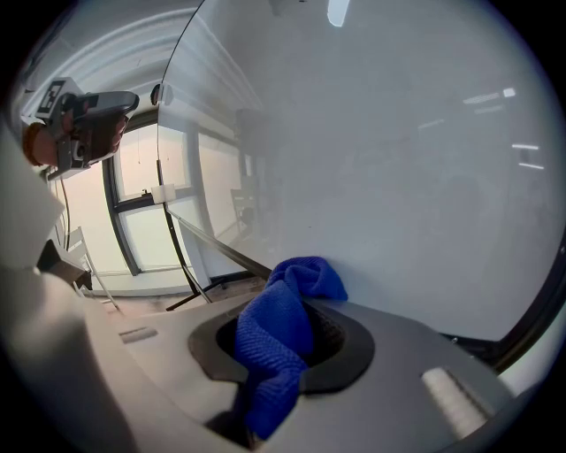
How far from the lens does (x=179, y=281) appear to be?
1140mm

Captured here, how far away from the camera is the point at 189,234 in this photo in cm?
101.2

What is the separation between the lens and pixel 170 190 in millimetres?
642

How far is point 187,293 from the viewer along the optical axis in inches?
42.49

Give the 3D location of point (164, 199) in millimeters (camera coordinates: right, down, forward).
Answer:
(-717, -150, 645)

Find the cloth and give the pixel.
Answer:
(287,327)

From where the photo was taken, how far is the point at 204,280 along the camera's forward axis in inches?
45.67

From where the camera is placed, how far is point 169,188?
637mm

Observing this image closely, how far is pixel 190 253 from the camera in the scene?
104.9 cm

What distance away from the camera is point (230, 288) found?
116.1 centimetres
